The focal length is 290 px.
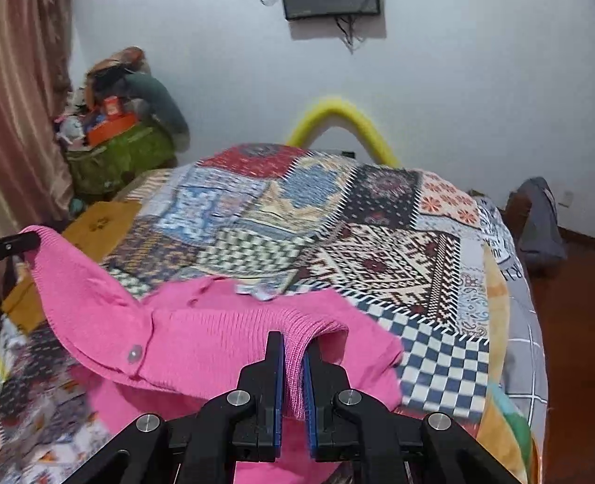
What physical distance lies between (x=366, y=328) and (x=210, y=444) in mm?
249

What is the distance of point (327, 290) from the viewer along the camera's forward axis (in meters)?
0.324

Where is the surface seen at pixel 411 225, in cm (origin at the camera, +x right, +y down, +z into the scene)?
(20.3, -3.2, 48.9)

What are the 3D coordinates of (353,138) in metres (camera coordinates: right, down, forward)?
(0.266, -0.497, 1.306)

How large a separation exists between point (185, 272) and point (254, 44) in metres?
1.201

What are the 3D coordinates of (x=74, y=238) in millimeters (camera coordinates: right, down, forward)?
(-680, -29, 694)

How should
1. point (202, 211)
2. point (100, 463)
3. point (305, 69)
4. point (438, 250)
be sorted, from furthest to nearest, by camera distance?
point (305, 69), point (202, 211), point (438, 250), point (100, 463)

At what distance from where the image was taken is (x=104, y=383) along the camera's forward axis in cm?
25.8

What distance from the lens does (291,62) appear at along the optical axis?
1164 mm

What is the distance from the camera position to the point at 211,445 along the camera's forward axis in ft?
0.182

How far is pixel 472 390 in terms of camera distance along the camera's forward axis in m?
0.209

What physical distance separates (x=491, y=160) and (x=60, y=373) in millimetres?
1635

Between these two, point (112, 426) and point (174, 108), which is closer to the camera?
point (112, 426)

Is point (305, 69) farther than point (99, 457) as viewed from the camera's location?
Yes

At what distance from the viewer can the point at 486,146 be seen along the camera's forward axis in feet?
3.564

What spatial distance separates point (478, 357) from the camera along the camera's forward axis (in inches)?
9.50

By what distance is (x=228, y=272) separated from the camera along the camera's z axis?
46.0 centimetres

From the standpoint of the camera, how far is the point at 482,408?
189mm

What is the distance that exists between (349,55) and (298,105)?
0.357 m

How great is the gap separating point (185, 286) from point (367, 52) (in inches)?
46.80

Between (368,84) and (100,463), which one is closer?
(100,463)

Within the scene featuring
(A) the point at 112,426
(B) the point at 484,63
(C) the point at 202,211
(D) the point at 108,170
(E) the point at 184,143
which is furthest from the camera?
(E) the point at 184,143

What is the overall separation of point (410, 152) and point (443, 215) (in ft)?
2.963
